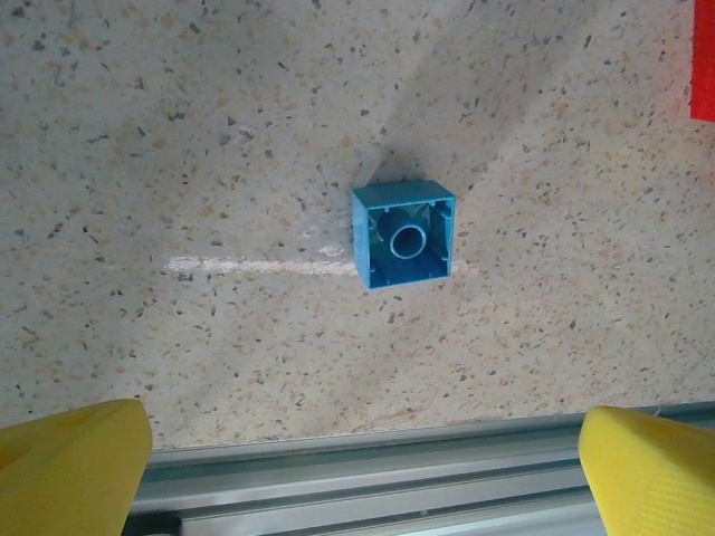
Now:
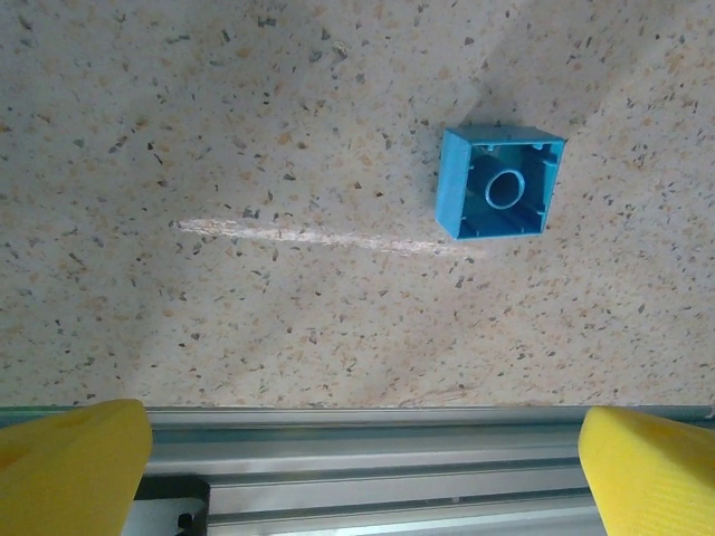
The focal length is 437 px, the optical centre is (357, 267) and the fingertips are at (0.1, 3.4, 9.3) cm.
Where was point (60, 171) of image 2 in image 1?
[6, 258]
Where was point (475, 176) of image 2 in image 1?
[382, 231]
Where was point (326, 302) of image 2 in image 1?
[267, 346]
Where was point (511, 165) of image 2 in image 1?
[413, 218]
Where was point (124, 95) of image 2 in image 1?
[55, 189]
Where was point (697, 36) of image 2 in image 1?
[577, 87]
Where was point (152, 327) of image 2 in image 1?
[107, 383]
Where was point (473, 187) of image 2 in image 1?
[384, 238]
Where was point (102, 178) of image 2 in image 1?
[44, 260]
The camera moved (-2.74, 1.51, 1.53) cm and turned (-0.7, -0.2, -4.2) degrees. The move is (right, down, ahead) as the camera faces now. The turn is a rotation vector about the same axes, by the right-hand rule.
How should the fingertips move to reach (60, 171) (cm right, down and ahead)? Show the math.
Match in image 1: (6, 258)
Lens distortion: small
Corrected for the turn = (6, 258) rotated by (0.7, 0.2, 4.2) degrees = (10, 227)
Disparity in y = 227 − 171 = 56 px
Pixels from centre = 227 − 267 = -40 px
Depth = (focal length × move down − pixels from centre × move ahead) ÷ disparity = (437 × 1.51 − (-40) × 1.53) ÷ 56 = (659.87 − (-61.2)) ÷ 56 = 721.07 ÷ 56 = 12.9 cm
Right of the camera = (x − centre x) × depth ÷ focal length = (60 − 357) × 12.9 ÷ 437 = -8.8 cm
Down from the camera = (y − centre y) × depth ÷ focal length = (171 − 267) × 12.9 ÷ 437 = -2.8 cm
Offset = (right, down, depth) − fingertips = (-8.8, -2.8, 12.9) − (0.1, 3.4, 9.3) = (-8.9, -6.2, 3.6) cm
Would closing now pinch that exact spot? no
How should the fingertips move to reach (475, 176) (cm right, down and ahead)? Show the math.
Match in image 1: (382, 231)
Lens distortion: small
Corrected for the turn = (382, 231) rotated by (0.7, 0.2, 4.2) degrees = (386, 228)
Disparity in x = 386 − 475 = -89 px
Pixels from centre = 386 − 357 = 29 px
Depth = (focal length × move right − pixels from centre × move ahead) ÷ disparity = (437 × (-2.74) − 29 × 1.53) ÷ (-89) = (-1197.38 − 44.37) ÷ (-89) = -1241.75 ÷ (-89) = 14.0 cm
Right of the camera = (x − centre x) × depth ÷ focal length = (475 − 357) × 14.0 ÷ 437 = 3.8 cm
Down from the camera = (y − centre y) × depth ÷ focal length = (176 − 267) × 14.0 ÷ 437 = -2.9 cm
Offset = (right, down, depth) − fingertips = (3.8, -2.9, 14.0) − (0.1, 3.4, 9.3) = (3.7, -6.3, 4.7) cm
Would closing now pinch that exact spot? no
